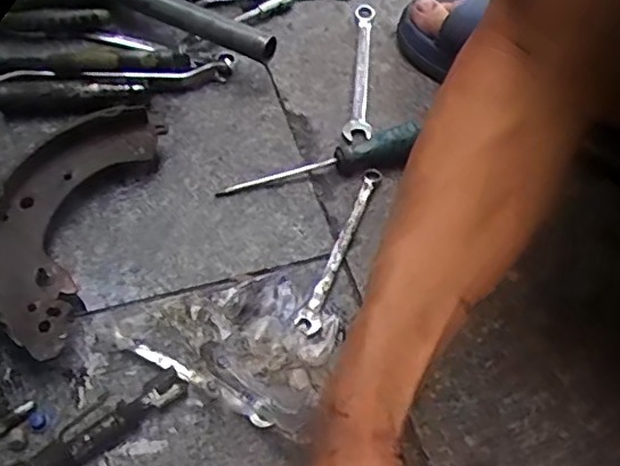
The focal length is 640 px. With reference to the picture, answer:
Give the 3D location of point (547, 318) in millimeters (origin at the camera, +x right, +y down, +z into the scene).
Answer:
(175, 63, 479)

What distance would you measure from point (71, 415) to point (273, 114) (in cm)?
29.4

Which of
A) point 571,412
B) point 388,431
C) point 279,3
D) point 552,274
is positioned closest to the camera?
point 388,431

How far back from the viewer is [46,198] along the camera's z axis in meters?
0.468

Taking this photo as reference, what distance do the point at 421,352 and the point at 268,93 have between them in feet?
1.059

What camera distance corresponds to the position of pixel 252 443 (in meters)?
0.411

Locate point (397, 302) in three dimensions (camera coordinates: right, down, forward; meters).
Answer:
(0.045, 0.035, 0.330)

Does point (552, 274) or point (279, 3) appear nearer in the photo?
point (552, 274)

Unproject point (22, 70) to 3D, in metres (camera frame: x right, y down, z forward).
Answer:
(-0.241, -0.136, 0.530)

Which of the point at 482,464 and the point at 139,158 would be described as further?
the point at 139,158

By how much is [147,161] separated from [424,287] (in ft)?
0.876

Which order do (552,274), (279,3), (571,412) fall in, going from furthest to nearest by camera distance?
(279,3), (552,274), (571,412)

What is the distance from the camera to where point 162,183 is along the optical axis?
0.511 meters

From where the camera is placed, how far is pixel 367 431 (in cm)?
30.7

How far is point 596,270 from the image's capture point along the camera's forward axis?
1.637 feet

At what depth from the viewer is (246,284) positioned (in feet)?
1.498

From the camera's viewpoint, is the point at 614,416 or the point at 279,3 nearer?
the point at 614,416

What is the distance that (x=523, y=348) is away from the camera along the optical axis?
18.28 inches

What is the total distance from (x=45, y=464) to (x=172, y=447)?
0.248ft

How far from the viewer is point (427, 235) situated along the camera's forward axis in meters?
0.335

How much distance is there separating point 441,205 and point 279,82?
29.1 cm

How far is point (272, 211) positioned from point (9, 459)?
9.77 inches

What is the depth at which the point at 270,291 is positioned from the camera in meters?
0.466
